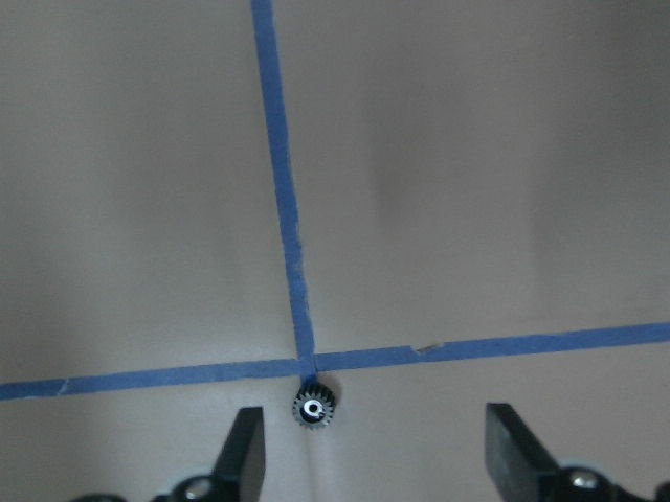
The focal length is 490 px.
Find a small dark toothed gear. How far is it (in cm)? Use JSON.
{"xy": [315, 400], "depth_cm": 25.4}
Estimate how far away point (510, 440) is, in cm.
12.8
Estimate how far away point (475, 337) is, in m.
0.247
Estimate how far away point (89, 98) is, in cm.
24.2
